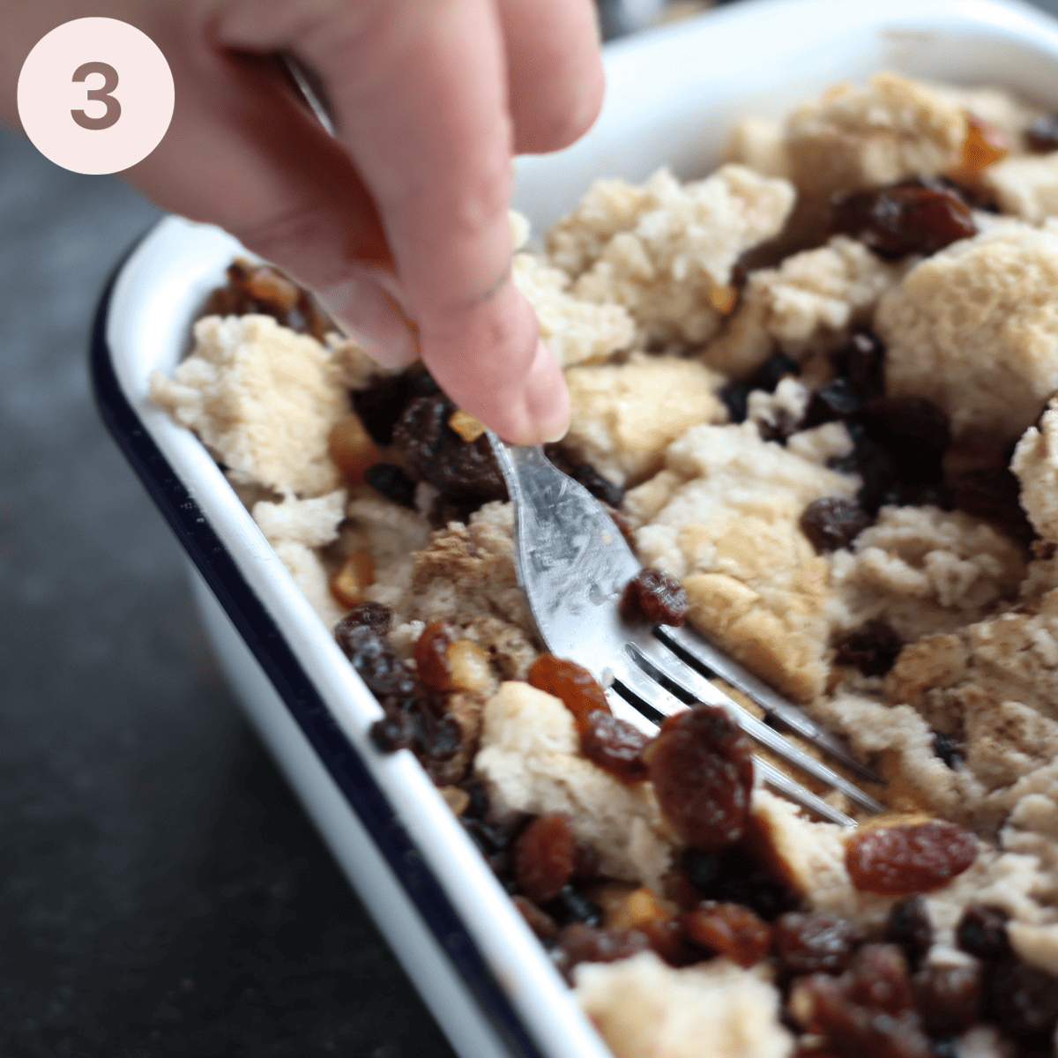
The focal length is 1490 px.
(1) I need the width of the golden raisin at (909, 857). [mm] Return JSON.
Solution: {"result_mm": 8}
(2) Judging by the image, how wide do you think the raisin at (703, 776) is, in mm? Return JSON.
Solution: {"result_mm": 12}
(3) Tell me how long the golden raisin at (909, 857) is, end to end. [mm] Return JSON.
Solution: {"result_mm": 16}
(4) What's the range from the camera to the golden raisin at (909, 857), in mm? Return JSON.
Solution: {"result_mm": 180}
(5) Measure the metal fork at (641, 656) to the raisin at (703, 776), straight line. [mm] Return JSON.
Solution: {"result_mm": 26}
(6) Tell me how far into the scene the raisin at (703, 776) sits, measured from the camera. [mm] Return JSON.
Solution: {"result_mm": 180}
